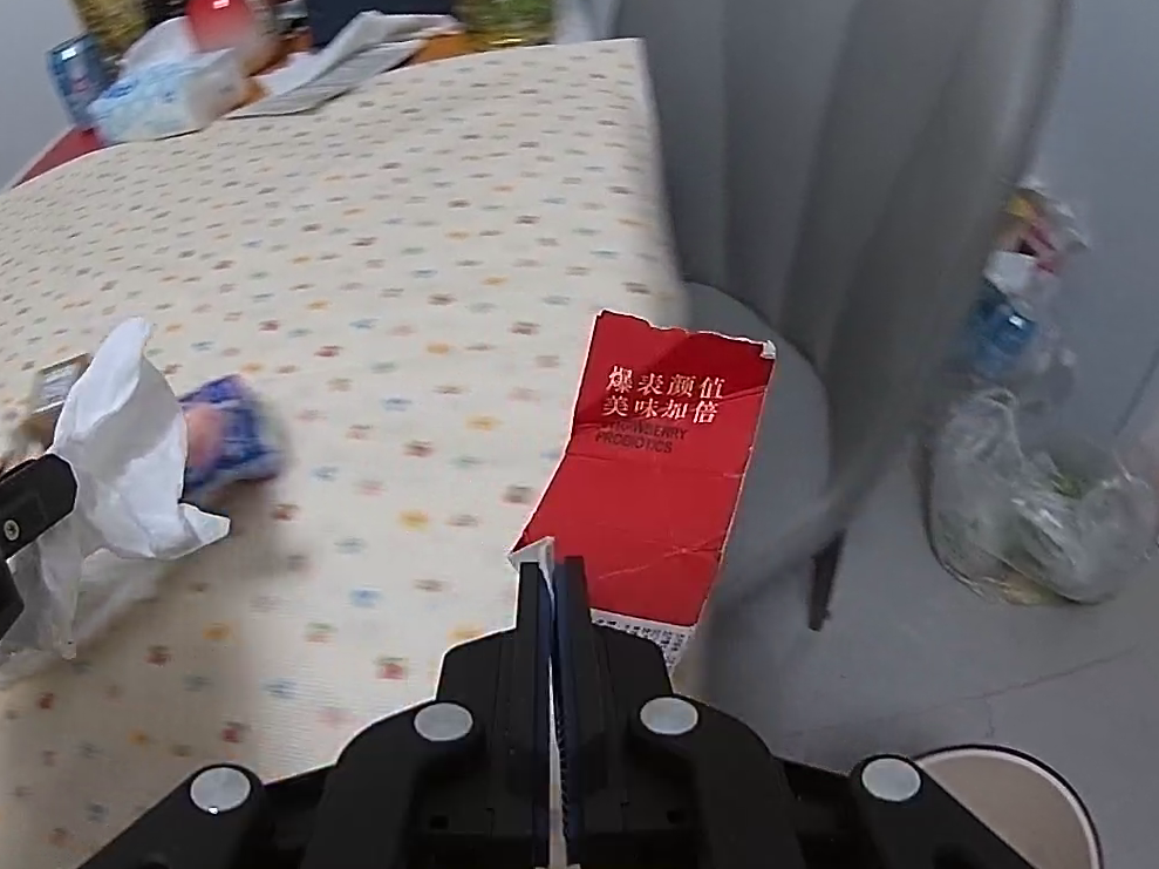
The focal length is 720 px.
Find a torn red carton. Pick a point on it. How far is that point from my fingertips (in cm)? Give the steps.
Where the fingertips would meet: at (545, 591), depth ≈ 12.9 cm
Torn red carton: at (659, 457), depth ≈ 17.0 cm
Ahead = object depth − fingertip depth = 17.0 − 12.9 = 4.1 cm
Right of the fingertips ≈ 2.7 cm
Down from the fingertips ≈ -2.1 cm
Total distance = √(ahead² + right² + down²) = √(4.1² + 2.7² + (-2.1)²) = 5.3 cm
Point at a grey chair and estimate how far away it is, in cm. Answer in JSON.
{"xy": [834, 82], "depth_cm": 55.8}
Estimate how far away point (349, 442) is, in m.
0.277
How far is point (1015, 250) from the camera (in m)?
0.951
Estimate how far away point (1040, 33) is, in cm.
33.5
